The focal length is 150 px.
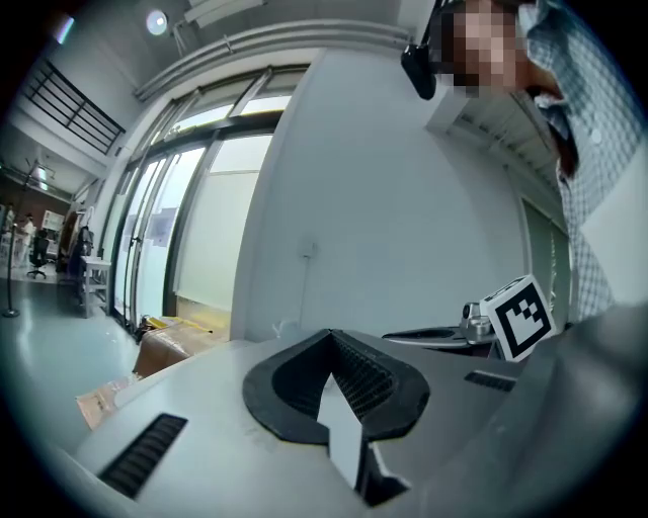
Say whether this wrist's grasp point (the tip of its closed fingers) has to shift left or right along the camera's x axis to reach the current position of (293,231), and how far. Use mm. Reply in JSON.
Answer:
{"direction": "left", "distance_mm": 180}

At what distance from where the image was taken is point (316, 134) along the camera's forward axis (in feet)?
2.870

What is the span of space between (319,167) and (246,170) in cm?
82.0

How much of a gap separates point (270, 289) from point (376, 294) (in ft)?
1.744

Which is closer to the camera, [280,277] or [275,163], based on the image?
[280,277]

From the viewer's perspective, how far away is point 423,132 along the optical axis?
87.8 centimetres

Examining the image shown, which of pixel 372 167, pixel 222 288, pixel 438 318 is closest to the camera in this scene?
pixel 438 318

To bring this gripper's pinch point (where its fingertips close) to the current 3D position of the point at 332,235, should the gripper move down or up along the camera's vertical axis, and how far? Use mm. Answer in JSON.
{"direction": "up", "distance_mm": 164}

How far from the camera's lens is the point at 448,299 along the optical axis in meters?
0.716

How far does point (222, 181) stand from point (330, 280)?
137.6cm

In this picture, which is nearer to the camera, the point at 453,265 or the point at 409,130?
the point at 453,265

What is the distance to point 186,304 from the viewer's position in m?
1.101

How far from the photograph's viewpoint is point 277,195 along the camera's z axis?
0.813 m

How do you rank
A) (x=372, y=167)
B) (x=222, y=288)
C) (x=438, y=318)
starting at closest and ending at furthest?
(x=438, y=318) < (x=372, y=167) < (x=222, y=288)

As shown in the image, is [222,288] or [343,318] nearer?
[343,318]

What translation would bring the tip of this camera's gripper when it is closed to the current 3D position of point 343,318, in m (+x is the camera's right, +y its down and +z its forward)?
(0.080, 0.250, 0.607)

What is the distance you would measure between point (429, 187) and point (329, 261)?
790 mm

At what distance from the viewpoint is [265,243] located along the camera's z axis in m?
0.776

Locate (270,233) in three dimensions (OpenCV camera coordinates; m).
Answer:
(-0.294, -0.125, 0.783)

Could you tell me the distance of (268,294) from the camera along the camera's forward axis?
2.421 ft

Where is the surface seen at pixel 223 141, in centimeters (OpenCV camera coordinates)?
(-116.8, -131.9, 129.3)

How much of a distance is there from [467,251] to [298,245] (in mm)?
1025

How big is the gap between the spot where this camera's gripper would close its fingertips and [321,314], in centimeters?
65.5

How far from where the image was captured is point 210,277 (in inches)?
41.85

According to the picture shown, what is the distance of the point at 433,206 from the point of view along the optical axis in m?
0.791

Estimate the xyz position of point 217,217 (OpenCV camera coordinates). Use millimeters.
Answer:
(-936, -342, 1133)

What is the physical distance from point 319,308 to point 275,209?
57.2 centimetres
